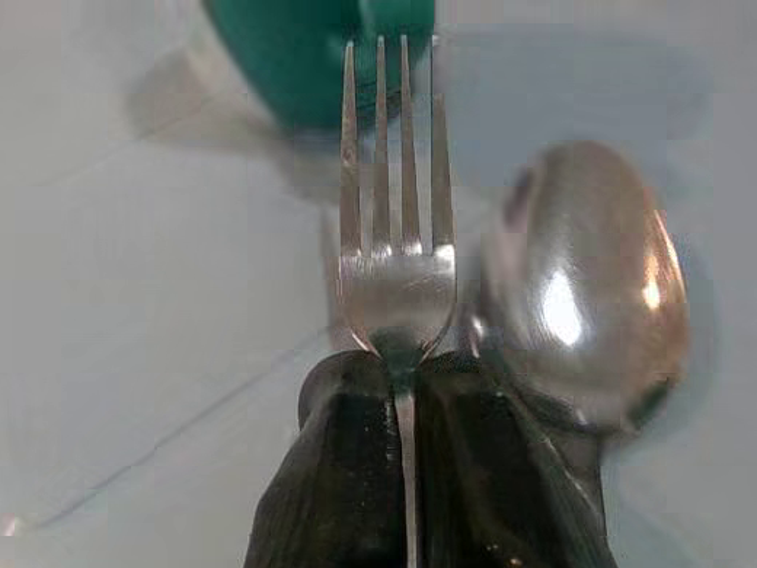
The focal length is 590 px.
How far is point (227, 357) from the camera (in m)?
0.12
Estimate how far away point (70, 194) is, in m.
0.17
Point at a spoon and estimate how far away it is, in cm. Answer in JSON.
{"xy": [575, 316], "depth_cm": 10.1}
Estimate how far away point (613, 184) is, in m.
0.12
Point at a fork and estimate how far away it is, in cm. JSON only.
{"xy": [396, 290], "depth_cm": 11.3}
